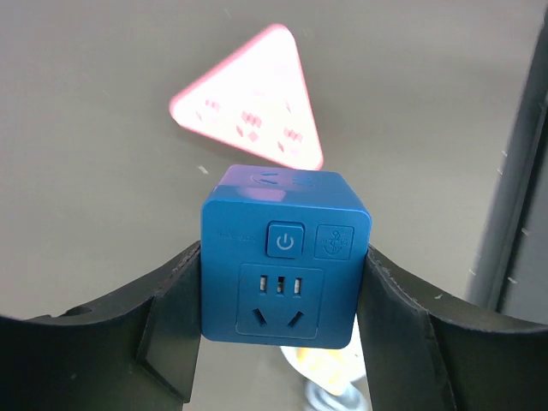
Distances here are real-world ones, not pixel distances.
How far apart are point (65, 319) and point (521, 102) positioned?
443mm

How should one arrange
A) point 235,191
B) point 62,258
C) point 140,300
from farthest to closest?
1. point 62,258
2. point 235,191
3. point 140,300

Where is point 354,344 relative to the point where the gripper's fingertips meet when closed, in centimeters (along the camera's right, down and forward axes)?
(7.1, 11.2, 16.5)

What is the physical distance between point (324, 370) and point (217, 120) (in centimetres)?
23.8

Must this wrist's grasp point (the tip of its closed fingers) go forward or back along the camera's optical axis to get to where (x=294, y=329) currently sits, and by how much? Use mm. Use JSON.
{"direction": "back", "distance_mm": 25}

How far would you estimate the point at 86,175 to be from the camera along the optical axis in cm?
34.6

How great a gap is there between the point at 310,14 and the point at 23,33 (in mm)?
305

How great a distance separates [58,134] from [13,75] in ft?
0.259

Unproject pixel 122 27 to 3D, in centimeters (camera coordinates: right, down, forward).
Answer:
(-16.6, -19.0, 35.3)

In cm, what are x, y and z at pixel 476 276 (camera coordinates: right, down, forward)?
(20.9, 7.4, 35.0)

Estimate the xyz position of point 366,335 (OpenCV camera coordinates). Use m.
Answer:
(0.032, 0.046, 0.120)

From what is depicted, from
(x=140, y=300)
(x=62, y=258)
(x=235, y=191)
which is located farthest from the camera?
(x=62, y=258)

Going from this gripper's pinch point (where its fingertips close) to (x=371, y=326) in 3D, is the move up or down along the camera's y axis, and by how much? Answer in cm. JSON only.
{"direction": "down", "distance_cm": 2.2}

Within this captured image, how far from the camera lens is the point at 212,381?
13.38 inches

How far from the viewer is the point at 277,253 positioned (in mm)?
116

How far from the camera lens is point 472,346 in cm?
5.2

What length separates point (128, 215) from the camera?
0.345 metres

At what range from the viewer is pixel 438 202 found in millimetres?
350

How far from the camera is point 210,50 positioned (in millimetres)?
353

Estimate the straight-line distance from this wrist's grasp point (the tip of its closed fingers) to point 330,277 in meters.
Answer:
0.035

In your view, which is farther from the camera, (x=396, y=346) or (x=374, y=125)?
(x=374, y=125)

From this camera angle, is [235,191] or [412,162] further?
[412,162]

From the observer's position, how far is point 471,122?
0.354 m

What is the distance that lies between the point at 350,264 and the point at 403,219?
0.832 feet

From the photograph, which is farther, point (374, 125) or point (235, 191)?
point (374, 125)

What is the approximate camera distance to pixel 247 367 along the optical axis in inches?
13.42

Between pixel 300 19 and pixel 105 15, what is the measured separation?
209mm
